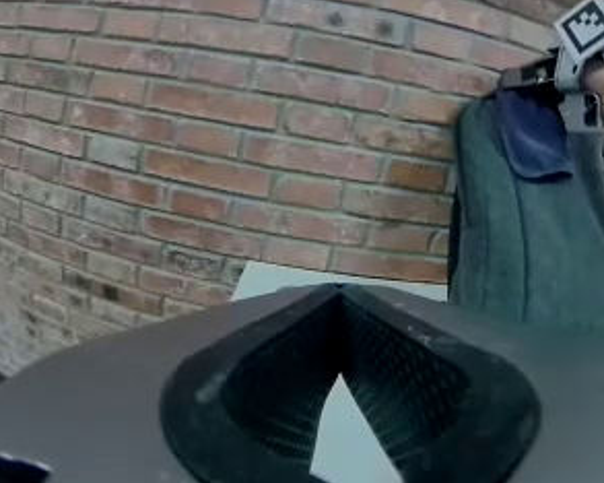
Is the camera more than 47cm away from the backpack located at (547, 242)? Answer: no
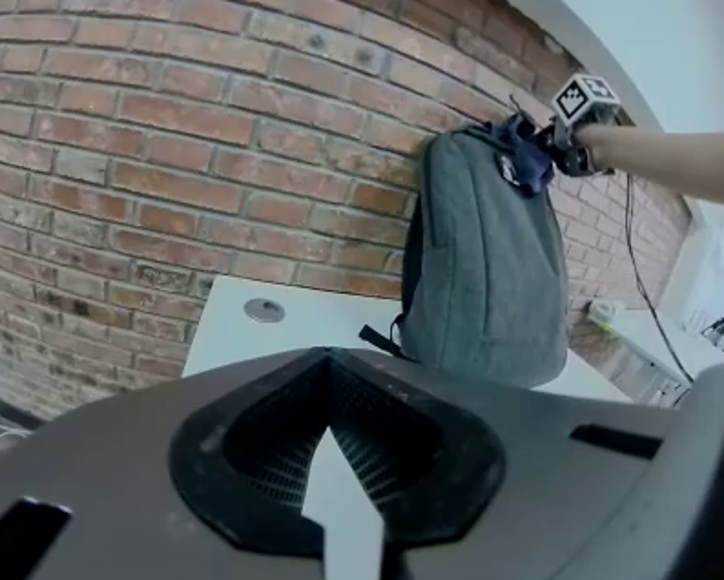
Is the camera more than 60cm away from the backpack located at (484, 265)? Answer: no
